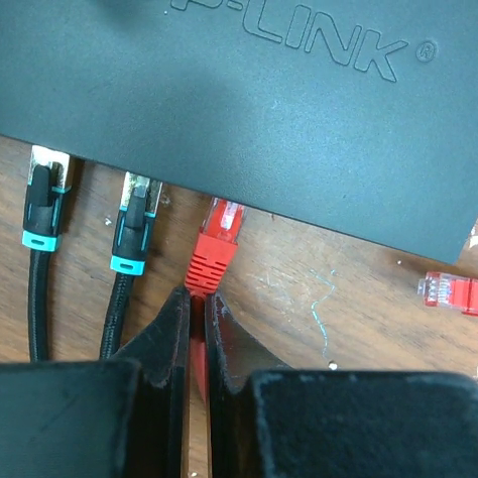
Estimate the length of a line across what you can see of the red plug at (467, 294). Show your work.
Actual size ≈ 1.3 cm
Opposite edges: (465, 314), (470, 279)
Size in pixels = √((470 − 465)² + (314 − 279)²) = 35 px
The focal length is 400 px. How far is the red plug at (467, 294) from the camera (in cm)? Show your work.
Distance from the camera = focal length × actual size ÷ size in pixels = 400 × 1.3 ÷ 35 = 14.9 cm
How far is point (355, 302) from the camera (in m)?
0.154
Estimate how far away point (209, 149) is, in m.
0.110
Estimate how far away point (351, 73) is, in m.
0.106
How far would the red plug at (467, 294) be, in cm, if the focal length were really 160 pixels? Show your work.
Distance from the camera = focal length × actual size ÷ size in pixels = 160 × 1.3 ÷ 35 = 5.9 cm
